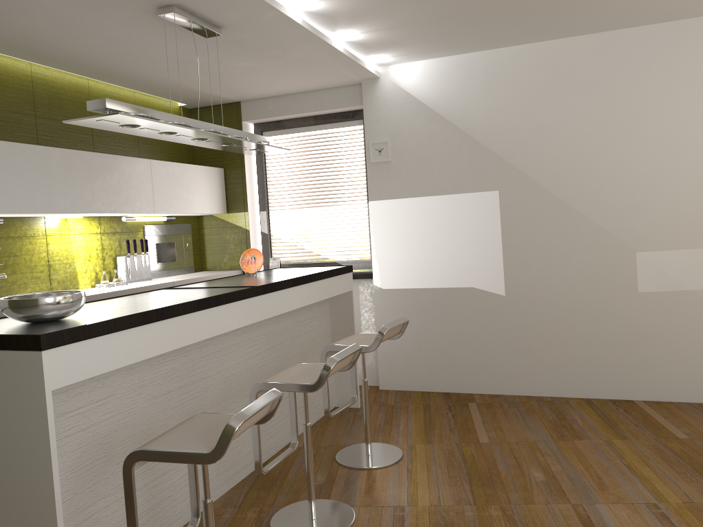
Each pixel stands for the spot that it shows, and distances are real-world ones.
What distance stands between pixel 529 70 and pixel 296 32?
1923 millimetres

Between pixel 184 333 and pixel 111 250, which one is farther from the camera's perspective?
pixel 111 250

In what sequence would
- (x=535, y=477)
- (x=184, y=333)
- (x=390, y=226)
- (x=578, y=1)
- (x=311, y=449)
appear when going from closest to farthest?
1. (x=184, y=333)
2. (x=311, y=449)
3. (x=535, y=477)
4. (x=578, y=1)
5. (x=390, y=226)

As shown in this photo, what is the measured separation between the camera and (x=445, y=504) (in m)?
3.09

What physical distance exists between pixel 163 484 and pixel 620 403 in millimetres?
3343

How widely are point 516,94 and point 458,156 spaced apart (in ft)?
2.12

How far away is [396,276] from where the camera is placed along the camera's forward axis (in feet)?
17.0

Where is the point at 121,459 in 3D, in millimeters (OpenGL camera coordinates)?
(-1000, -851, -2643)

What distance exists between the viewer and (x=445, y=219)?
5001 mm

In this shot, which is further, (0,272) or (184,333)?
(0,272)

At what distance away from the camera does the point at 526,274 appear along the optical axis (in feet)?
15.8

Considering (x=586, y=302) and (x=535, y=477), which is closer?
(x=535, y=477)

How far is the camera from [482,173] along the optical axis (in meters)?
4.87

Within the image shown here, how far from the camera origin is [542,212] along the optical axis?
186 inches

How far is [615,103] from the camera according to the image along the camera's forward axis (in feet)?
14.7

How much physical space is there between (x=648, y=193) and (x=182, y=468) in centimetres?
367

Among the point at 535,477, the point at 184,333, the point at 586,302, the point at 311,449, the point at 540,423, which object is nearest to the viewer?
the point at 184,333

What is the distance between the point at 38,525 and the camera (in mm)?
2100

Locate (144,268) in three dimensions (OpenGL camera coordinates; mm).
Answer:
(-1696, -42, -4989)

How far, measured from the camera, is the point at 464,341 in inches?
198

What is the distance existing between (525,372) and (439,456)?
1.46 meters

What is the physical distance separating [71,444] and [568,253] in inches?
145

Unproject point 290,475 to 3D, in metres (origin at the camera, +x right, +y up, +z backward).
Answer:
(-0.36, -1.24, -3.58)
